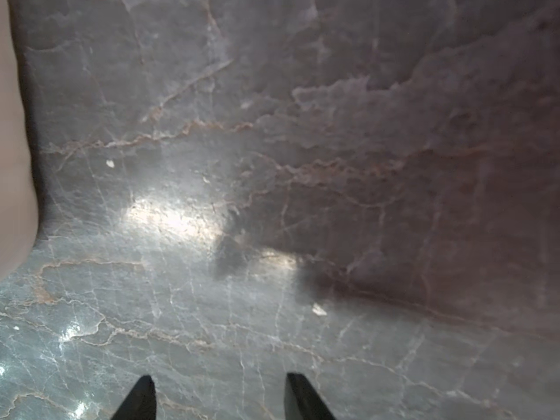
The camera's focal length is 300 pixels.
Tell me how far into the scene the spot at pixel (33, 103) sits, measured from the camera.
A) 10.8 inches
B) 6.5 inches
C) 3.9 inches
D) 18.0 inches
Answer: C
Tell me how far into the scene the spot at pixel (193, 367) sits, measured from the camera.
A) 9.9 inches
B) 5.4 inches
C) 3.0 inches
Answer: B
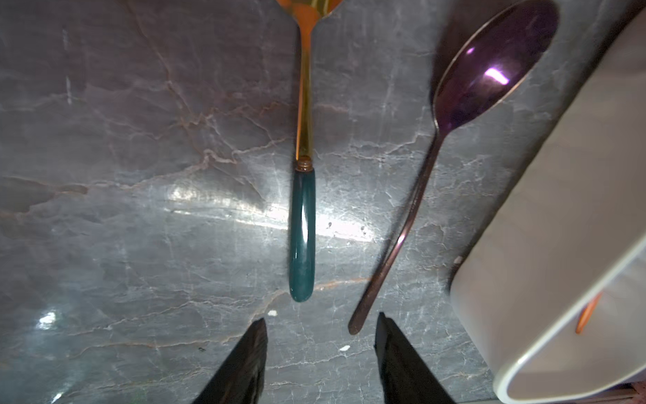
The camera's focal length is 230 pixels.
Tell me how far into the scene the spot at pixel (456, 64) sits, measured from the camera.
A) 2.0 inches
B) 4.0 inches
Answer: B
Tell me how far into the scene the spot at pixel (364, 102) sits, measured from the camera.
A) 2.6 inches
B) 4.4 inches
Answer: B
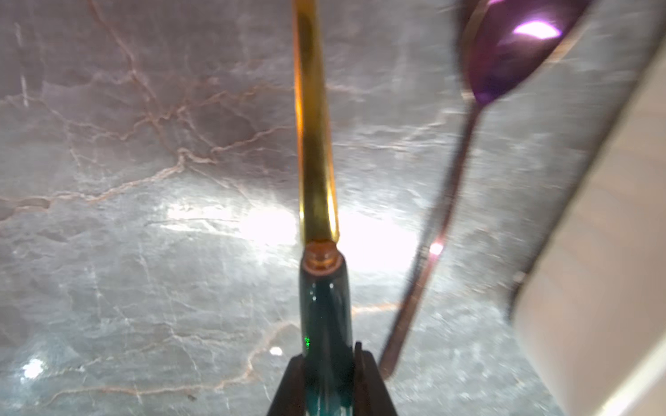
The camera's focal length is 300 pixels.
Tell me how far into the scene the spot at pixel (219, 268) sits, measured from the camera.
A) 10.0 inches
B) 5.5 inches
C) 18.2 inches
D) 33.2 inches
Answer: B
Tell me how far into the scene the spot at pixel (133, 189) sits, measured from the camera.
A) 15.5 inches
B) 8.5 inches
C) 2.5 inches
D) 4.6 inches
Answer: D
